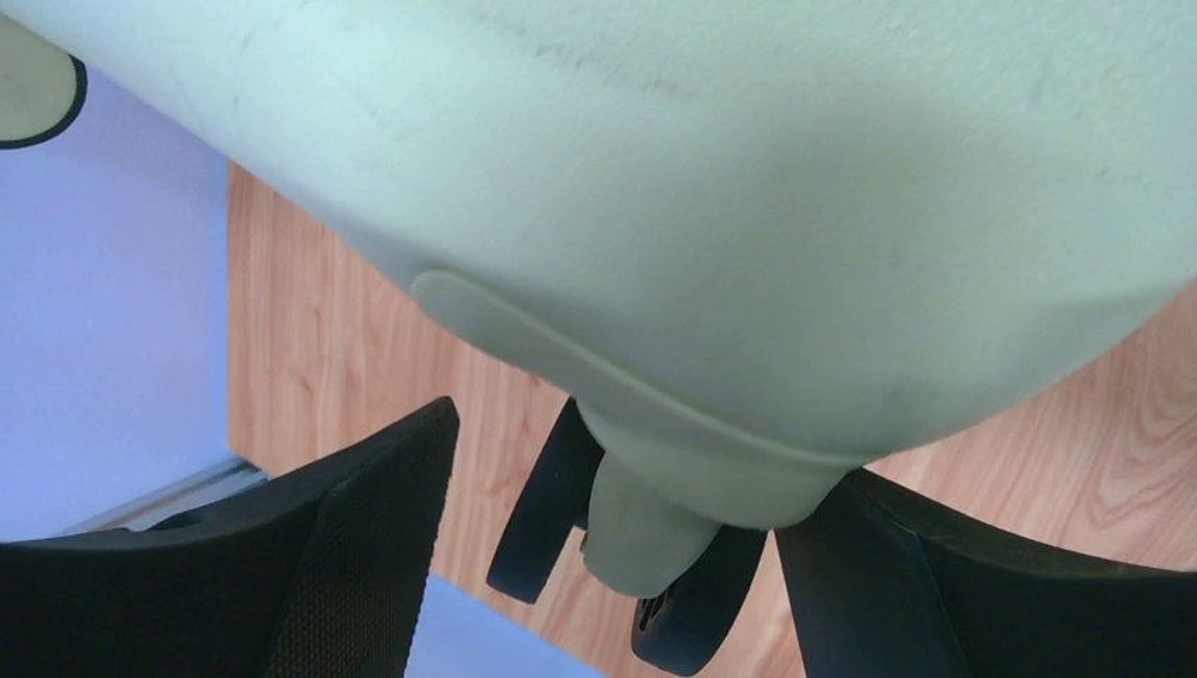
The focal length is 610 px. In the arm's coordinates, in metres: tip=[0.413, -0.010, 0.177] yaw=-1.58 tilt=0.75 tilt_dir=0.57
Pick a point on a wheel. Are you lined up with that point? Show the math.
Wheel: at (555, 495)
Going straight down, the gripper lands at: (606, 421)
Gap right in the image: about 0.006 m (as if seen from straight overhead; perspective puts the point's pixel left of the landing spot)
Gap up in the image: about -0.003 m
Image right, in the arm's axes = (cos(yaw), sin(yaw)) = (cos(-1.58), sin(-1.58)) = (-0.009, -1.000)
Image up, in the arm's axes = (-sin(yaw), cos(yaw)) = (1.000, -0.009)
Move = gap right * image right + gap up * image up = 0.006 * (-0.009, -1.000) + (-0.003) * (1.000, -0.009) = (-0.003, -0.006) m
Goal = tip + move = (0.413, -0.010) + (-0.003, -0.006) = (0.410, -0.016) m
Distance to move = sqrt((-0.003)^2 + (-0.006)^2) = 0.007 m
Lined up (within 0.02 m)? 0.007 < 0.02, so yes
